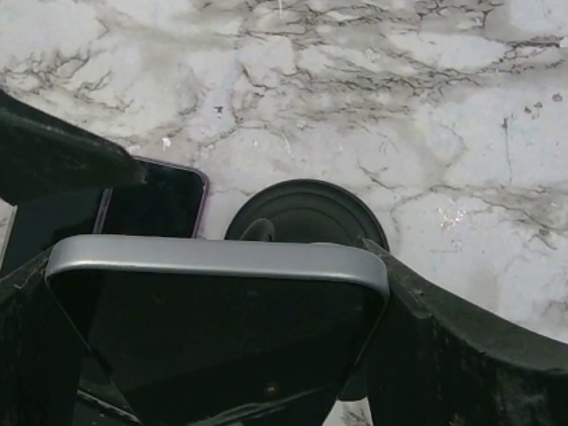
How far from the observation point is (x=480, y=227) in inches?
13.62

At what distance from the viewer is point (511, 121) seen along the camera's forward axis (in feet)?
1.144

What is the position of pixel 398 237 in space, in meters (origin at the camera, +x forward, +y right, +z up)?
(0.353, 0.074, -0.016)

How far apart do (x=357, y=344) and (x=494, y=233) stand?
0.817ft

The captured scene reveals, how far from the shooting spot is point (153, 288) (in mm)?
102

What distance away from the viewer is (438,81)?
1.176 ft

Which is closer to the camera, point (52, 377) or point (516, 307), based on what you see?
point (52, 377)

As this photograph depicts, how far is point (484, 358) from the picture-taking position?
0.070 m

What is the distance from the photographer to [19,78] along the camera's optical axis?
16.21 inches

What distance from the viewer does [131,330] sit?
0.117 meters

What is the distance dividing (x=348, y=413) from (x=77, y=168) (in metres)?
0.260

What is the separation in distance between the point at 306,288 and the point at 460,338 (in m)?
0.031

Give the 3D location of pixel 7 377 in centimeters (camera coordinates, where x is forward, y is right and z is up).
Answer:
(9.0, -4.9, -2.9)

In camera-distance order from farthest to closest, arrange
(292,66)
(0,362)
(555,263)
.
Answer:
(292,66), (555,263), (0,362)

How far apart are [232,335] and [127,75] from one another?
328 mm

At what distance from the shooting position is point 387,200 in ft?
1.170

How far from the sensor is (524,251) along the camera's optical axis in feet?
1.118

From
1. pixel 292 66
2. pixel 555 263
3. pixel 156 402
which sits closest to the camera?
pixel 156 402

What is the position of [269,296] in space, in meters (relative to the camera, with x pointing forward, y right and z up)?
(0.104, -0.003, -0.016)

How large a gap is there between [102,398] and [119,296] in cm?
31.3

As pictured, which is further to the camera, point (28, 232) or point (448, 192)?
point (28, 232)

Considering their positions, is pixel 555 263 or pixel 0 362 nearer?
pixel 0 362

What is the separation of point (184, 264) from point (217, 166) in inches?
11.21
